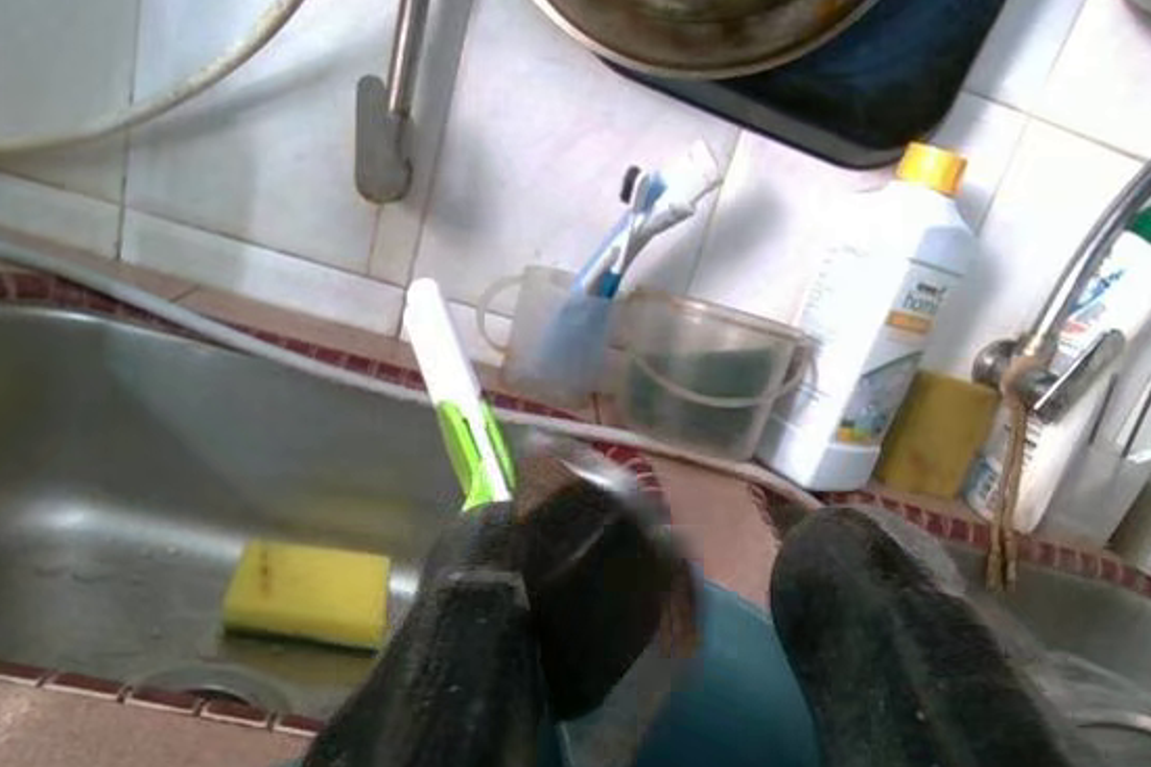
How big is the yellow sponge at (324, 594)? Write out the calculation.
Real span ~ 9.4 cm
Edges: (230, 583), (388, 603)
Apparent span = sqrt((388 - 230)**2 + (603 - 583)**2) = 159 px
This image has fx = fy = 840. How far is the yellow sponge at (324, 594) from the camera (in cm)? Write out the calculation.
Depth = focal length * real span / apparent span = 840 * 9.4 / 159 = 49.7 cm
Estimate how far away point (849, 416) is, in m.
0.547
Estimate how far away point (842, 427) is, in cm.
54.9
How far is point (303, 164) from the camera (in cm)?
54.6
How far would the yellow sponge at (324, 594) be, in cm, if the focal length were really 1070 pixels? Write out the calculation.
Depth = focal length * real span / apparent span = 1070 * 9.4 / 159 = 63.3 cm
